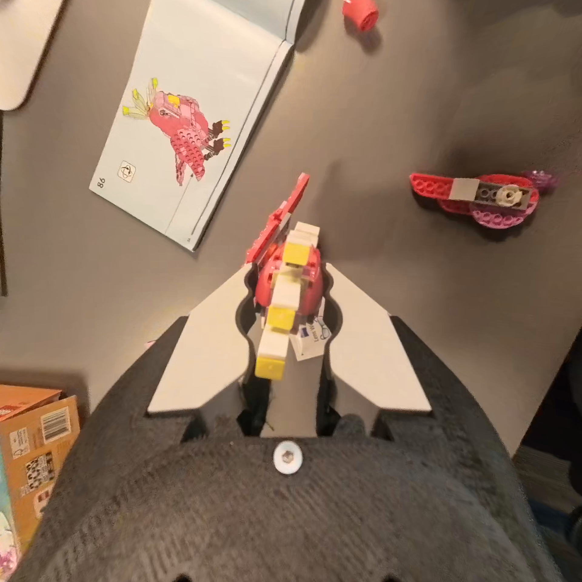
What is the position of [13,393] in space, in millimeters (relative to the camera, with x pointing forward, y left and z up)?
(278, 315, -116)

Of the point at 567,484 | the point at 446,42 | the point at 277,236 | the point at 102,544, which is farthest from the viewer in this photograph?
the point at 567,484

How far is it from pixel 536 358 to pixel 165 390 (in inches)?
11.55

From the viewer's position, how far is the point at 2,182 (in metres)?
0.260

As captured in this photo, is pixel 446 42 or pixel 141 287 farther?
pixel 141 287

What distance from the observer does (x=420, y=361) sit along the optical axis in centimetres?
7.6

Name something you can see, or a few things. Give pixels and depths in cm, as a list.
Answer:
- red lego model (288, 285): 10.1 cm
- open instruction booklet (195, 116): 22.1 cm
- grey table (377, 110): 20.3 cm

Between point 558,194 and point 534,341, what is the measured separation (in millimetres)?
122

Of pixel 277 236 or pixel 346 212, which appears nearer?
pixel 277 236

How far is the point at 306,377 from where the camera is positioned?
0.248 metres

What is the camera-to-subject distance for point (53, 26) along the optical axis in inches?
8.99

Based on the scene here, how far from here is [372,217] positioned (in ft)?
0.711

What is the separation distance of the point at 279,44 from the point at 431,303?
25.6 cm

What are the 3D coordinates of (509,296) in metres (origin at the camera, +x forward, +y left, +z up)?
(0.211, -0.189, -0.005)

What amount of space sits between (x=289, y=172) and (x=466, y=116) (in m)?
0.148

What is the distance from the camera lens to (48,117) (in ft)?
0.796

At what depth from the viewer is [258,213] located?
23.0 cm

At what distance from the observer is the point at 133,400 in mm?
64
